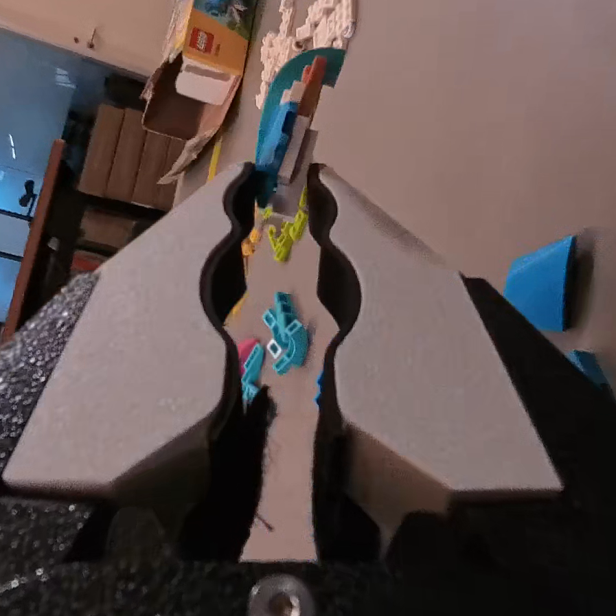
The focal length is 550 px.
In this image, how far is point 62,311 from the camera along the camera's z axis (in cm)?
8.7

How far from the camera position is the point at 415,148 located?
218 mm

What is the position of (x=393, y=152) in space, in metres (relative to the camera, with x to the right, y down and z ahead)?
(0.036, -0.069, 0.232)

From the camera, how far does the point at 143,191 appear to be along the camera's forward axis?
393.7 cm

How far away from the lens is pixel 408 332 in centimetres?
8.7

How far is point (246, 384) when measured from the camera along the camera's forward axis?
1.047 feet

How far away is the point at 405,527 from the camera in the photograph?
0.064 m

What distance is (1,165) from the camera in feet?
11.503

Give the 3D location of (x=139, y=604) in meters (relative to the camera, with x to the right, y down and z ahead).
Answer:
(-0.016, 0.026, 0.054)

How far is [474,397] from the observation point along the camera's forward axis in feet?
0.257

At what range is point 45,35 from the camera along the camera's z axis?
11.549 feet
